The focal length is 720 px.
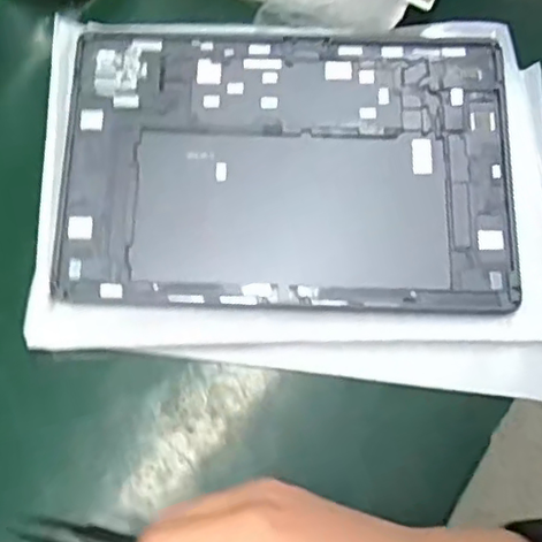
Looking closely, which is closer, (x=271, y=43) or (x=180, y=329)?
(x=180, y=329)

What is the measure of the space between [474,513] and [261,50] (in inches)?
34.78

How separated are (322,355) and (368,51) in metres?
0.188

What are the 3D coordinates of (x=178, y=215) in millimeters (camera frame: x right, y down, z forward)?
(-53, -32, 409)

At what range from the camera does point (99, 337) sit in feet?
1.291

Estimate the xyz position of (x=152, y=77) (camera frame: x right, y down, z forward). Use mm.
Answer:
(-72, -117, 430)

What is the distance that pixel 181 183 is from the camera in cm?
41.4

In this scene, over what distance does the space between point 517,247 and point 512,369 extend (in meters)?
0.068

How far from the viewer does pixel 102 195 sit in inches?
16.20

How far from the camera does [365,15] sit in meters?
0.439

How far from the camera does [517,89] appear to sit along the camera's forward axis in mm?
446

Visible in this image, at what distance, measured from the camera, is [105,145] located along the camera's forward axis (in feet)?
1.375

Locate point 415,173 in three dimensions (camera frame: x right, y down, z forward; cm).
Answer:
(8.4, -5.7, 42.1)

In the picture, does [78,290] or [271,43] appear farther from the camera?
[271,43]

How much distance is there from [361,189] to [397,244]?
0.038m

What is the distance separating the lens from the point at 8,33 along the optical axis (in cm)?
44.8

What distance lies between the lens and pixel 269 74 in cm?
43.4

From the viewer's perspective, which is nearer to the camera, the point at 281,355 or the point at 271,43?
the point at 281,355

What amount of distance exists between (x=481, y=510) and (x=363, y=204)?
32.63 inches

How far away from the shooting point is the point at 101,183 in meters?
0.413

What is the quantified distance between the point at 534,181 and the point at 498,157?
27mm
